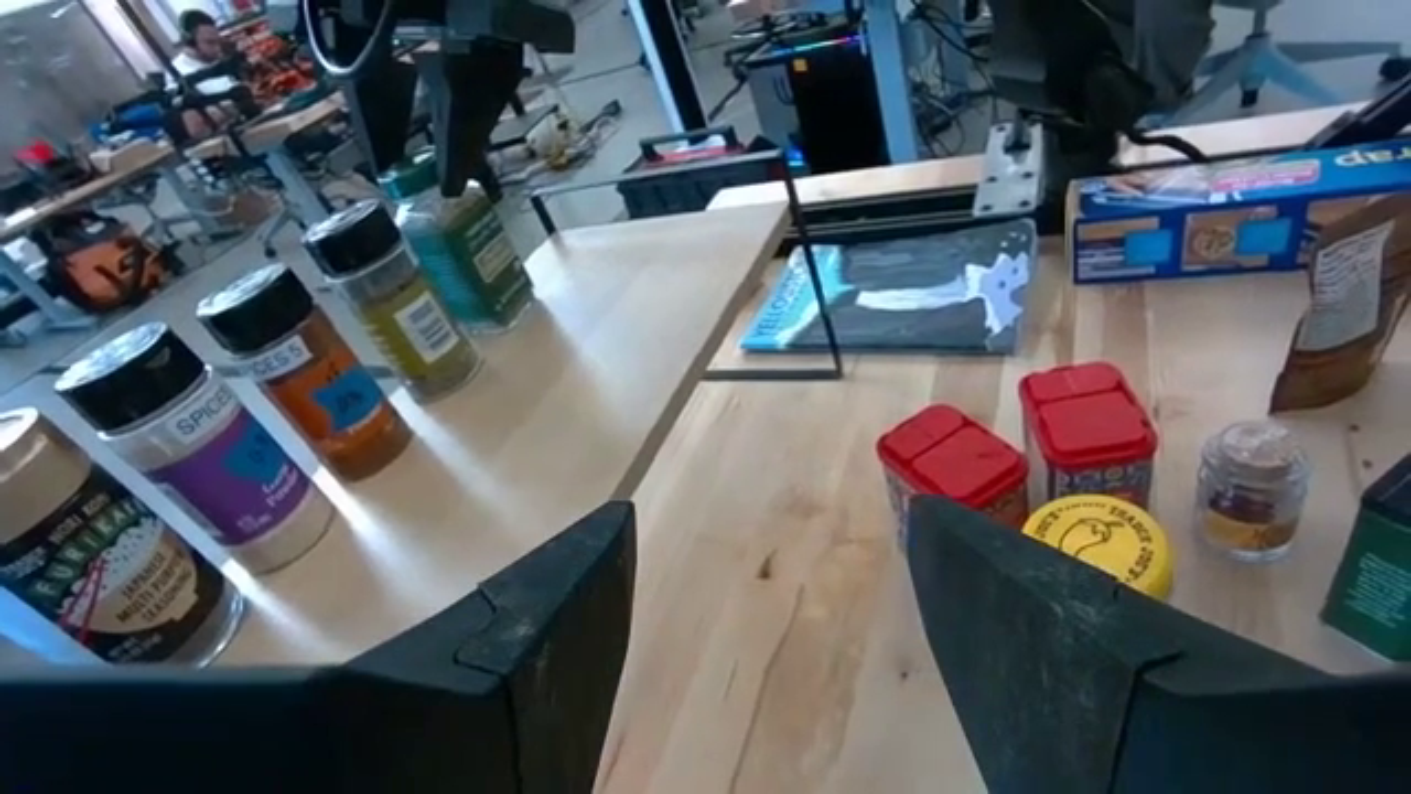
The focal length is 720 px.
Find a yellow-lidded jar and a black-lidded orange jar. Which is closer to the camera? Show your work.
Yellow-lidded jar: at (1090, 526), depth ≈ 25.5 cm
Black-lidded orange jar: at (261, 318), depth ≈ 32.6 cm
Compare the depths: 25.5 < 32.6
Answer: yellow-lidded jar
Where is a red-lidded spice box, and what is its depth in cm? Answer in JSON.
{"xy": [1090, 431], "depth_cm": 32.3}
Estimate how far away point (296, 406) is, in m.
0.336
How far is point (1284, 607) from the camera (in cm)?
31.7
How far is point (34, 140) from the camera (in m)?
3.929
